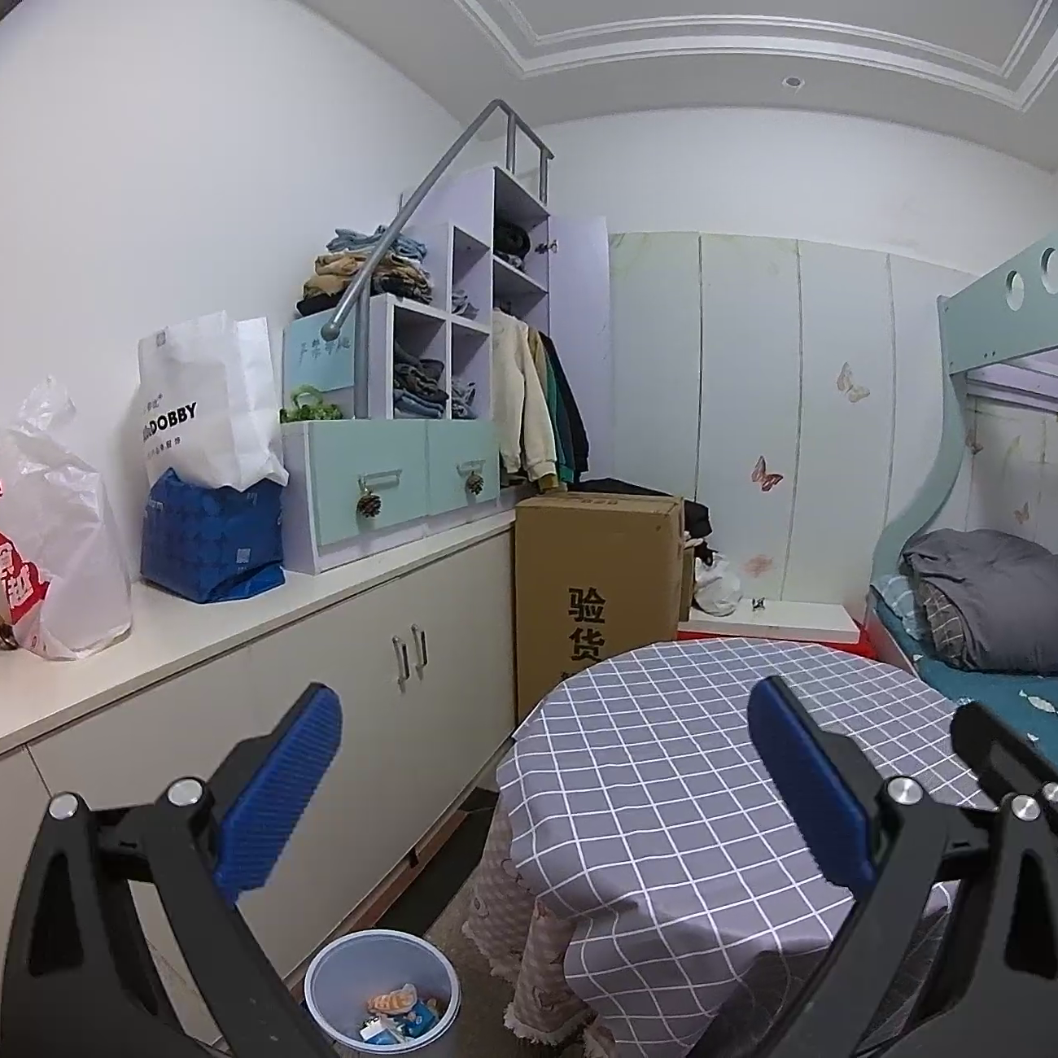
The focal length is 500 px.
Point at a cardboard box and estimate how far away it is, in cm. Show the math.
Pixel: (599, 563)
Opposite edges: (515, 605), (679, 605)
Apparent span = 679 − 515 = 164 px
Actual span ≈ 47.2 cm
Depth = focal length × actual span / apparent span = 500 × 47.2 / 164 = 143.9 cm
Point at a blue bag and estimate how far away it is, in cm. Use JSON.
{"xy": [210, 545], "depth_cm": 71.4}
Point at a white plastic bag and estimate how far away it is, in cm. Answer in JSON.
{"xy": [210, 398], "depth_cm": 68.9}
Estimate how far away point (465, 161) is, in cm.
170.4
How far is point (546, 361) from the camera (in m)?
1.63
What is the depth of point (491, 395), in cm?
149.3
